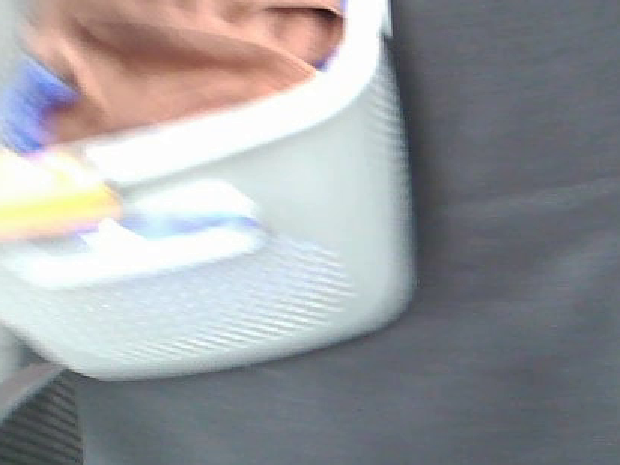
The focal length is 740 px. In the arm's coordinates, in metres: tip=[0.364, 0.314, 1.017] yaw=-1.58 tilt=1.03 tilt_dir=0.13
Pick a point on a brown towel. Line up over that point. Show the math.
Brown towel: pixel (181, 11)
Spot straight below the gripper: below the picture
Gap right in the picture ≈ -0.168 m
Gap up in the picture ≈ 0.374 m
Picture right, in the arm's axes = (cos(yaw), sin(yaw)) = (cos(-1.58), sin(-1.58)) = (-0.009, -1.000)
Picture up, in the arm's axes = (-sin(yaw), cos(yaw)) = (1.000, -0.009)
Move = gap right × picture right + gap up × picture up = -0.168 × (-0.009, -1.000) + 0.374 × (1.000, -0.009) = (0.376, 0.165) m
New position = tip + move = (0.364, 0.314) + (0.376, 0.165) = (0.740, 0.479) m
Distance to move = √(0.376² + 0.165²) = 0.411 m
Lined up to begin with (within 0.02 m)? 0.411 ≥ 0.02, so no
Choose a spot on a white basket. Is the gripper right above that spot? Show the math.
White basket: pixel (271, 238)
Spot straight below the gripper: below the picture
Gap right in the picture ≈ -0.080 m
Gap up in the picture ≈ 0.159 m
Picture right, in the arm's axes = (cos(yaw), sin(yaw)) = (cos(-1.58), sin(-1.58)) = (-0.009, -1.000)
Picture up, in the arm's axes = (-sin(yaw), cos(yaw)) = (1.000, -0.009)
Move = gap right × picture right + gap up × picture up = -0.080 × (-0.009, -1.000) + 0.159 × (1.000, -0.009) = (0.160, 0.079) m
New position = tip + move = (0.364, 0.314) + (0.160, 0.079) = (0.524, 0.393) m
Distance to move = √(0.160² + 0.079²) = 0.178 m
Lined up (within 0.02 m)? 0.178 ≥ 0.02, so no
